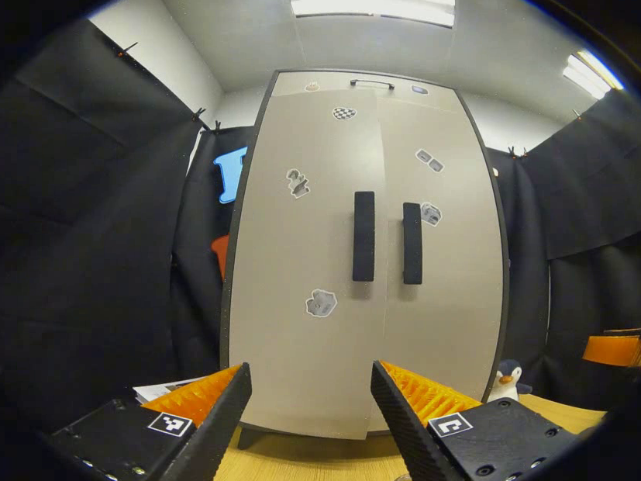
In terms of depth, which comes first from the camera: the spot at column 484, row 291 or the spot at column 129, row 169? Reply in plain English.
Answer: Of the spot at column 484, row 291 and the spot at column 129, row 169, the shallower in depth is the spot at column 484, row 291.
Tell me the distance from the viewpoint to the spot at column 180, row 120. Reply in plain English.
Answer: In this image, the depth of the spot at column 180, row 120 is roughly 674 mm.
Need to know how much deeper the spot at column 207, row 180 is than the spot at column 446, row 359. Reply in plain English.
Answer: Compared with the spot at column 446, row 359, the spot at column 207, row 180 is farther from the lens by 525 mm.
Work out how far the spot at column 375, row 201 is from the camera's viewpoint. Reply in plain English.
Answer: The spot at column 375, row 201 lies at roughly 271 mm from the camera.
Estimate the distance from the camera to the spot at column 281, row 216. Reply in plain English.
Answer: From the lens, the spot at column 281, row 216 is about 285 mm away.
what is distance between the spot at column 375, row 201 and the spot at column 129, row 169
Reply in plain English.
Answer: distance from the spot at column 375, row 201 to the spot at column 129, row 169 is roughly 618 mm
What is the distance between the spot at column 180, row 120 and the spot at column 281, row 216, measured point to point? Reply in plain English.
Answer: The direct distance between the spot at column 180, row 120 and the spot at column 281, row 216 works out to 744 mm.
